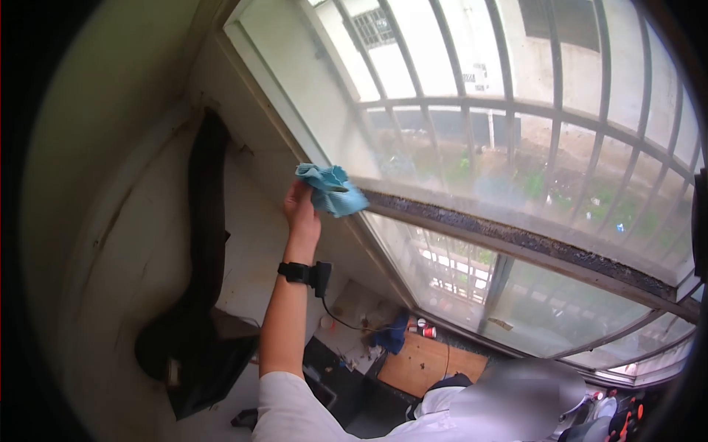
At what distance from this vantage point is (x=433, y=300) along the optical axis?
141.2 cm

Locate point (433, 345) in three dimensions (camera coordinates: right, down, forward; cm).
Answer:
(45.1, 79.1, 130.3)

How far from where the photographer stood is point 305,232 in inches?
16.55

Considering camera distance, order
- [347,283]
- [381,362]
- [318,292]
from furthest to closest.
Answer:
1. [347,283]
2. [381,362]
3. [318,292]

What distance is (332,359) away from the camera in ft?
4.747

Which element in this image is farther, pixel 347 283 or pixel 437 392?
pixel 347 283

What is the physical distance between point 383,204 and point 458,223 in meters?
0.190

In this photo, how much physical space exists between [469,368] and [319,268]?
1.306 m

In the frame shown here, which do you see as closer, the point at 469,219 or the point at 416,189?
the point at 469,219

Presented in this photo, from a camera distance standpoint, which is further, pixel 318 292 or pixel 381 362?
pixel 381 362

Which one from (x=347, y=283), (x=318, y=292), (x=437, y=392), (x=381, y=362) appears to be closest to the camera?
(x=318, y=292)

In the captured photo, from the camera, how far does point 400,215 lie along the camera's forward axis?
51.8cm

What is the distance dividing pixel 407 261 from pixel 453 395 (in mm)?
771

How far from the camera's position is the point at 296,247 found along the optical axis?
1.338ft

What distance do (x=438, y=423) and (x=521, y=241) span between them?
390 mm

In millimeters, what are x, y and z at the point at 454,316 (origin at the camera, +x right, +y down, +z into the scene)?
(561, 565, 1269)

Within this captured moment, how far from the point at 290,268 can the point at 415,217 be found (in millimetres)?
282

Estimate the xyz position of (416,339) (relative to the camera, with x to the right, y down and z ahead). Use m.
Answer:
(0.340, 0.758, 1.353)

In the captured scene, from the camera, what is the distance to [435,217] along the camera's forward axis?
460mm

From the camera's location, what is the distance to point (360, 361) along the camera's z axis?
4.620 ft

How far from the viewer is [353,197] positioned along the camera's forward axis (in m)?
0.525

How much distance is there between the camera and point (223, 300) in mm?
1053

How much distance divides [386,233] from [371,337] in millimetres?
879
